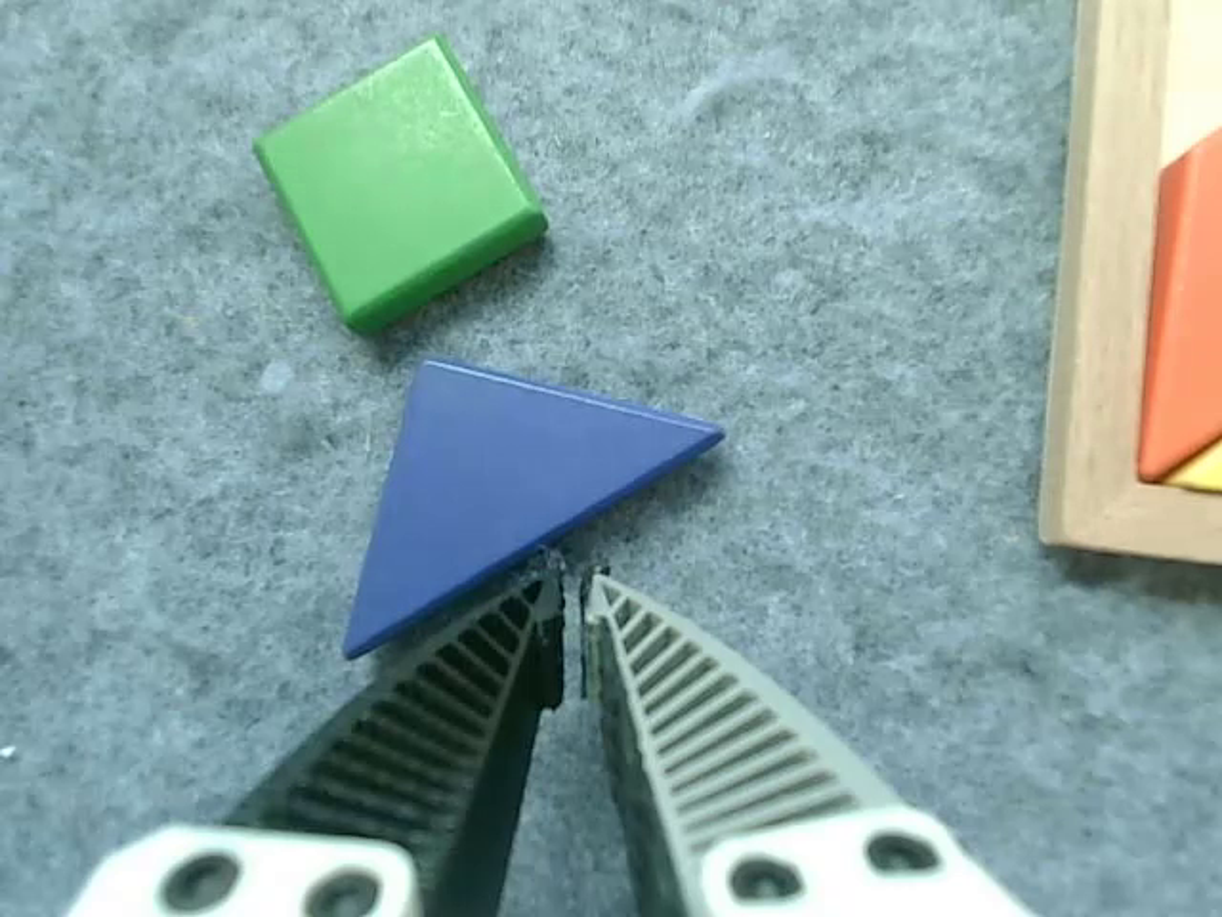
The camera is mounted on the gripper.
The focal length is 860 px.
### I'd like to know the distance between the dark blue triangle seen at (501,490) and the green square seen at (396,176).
I'd say 5.2 cm.

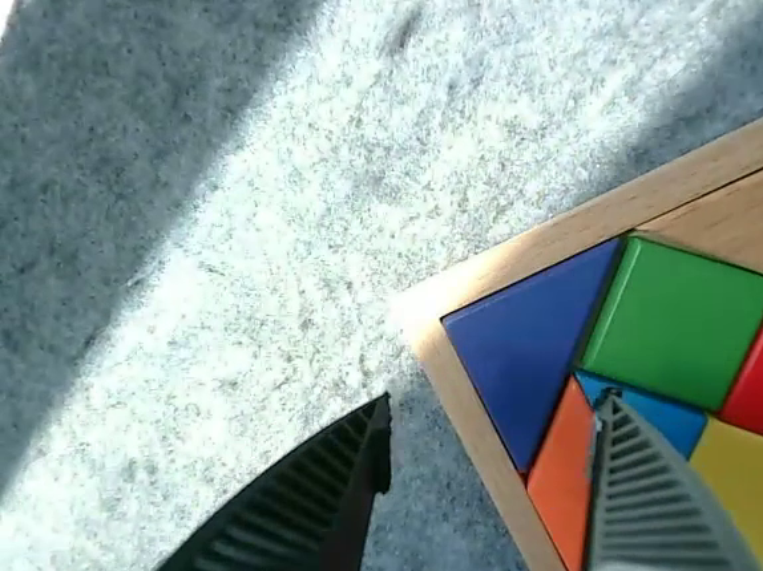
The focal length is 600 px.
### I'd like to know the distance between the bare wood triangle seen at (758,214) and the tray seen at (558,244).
I'd say 4.5 cm.

